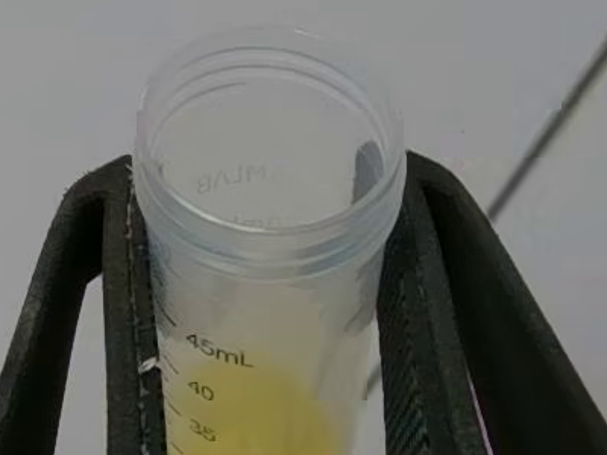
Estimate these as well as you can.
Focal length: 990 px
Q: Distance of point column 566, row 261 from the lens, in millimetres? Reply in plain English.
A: Seen from the camera, point column 566, row 261 lies at a depth of 329 millimetres.
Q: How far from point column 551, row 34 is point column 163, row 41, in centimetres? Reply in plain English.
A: The distance of point column 163, row 41 from point column 551, row 34 is about 12.6 centimetres.
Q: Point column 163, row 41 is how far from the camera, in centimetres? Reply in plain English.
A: From the lens, point column 163, row 41 is about 33.8 centimetres away.
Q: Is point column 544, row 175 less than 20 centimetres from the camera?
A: Nope.
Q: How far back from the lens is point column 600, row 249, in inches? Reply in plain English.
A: The z-distance from the camera to point column 600, row 249 is 12.8 inches.
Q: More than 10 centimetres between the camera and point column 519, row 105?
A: Yep.
